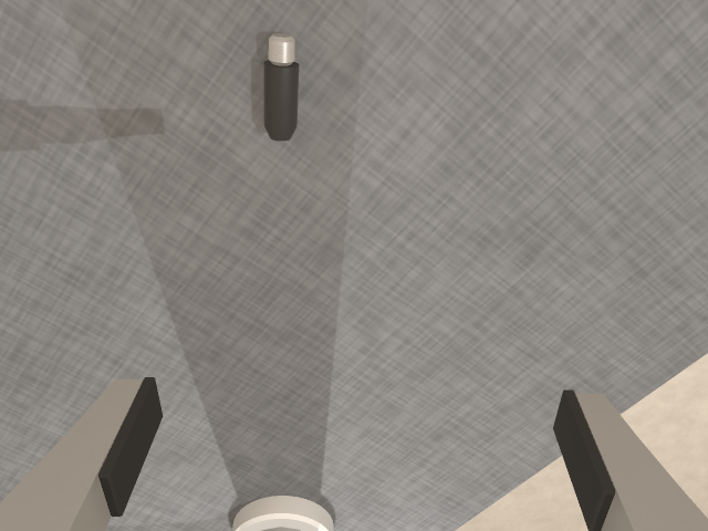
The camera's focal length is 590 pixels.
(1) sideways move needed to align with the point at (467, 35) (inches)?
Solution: I'd say 2.1 inches to the right.
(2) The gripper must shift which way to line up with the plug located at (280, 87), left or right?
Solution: Left, that's it.
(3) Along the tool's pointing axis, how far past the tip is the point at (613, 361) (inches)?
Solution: Roughly 9.4 inches.
